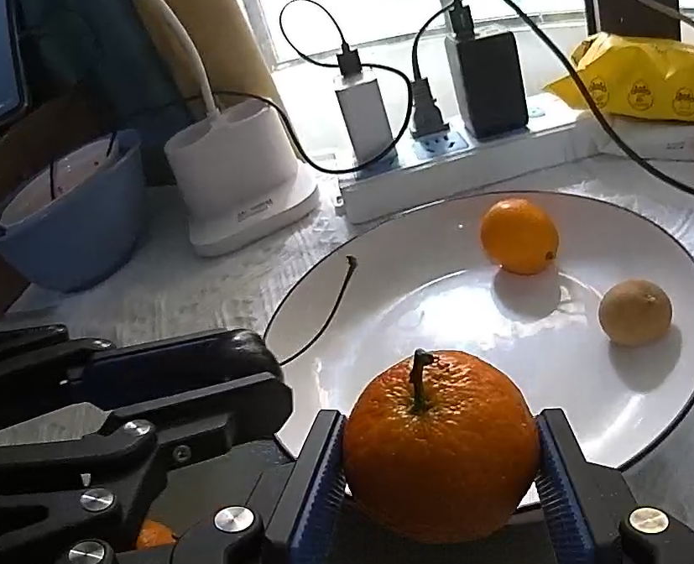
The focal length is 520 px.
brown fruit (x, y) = (633, 310)
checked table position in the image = Checked table not found.
